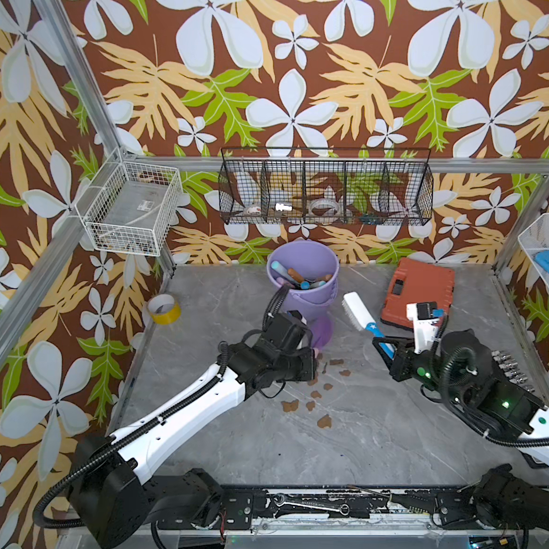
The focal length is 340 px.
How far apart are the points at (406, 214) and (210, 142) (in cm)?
61.8
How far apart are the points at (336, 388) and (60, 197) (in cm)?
78.4
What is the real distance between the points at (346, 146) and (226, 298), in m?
0.597
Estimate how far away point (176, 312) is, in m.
1.071
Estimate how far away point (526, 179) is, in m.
0.999
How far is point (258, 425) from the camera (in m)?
0.883
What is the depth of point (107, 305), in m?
0.909
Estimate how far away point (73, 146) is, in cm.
78.1
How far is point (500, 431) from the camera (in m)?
0.500
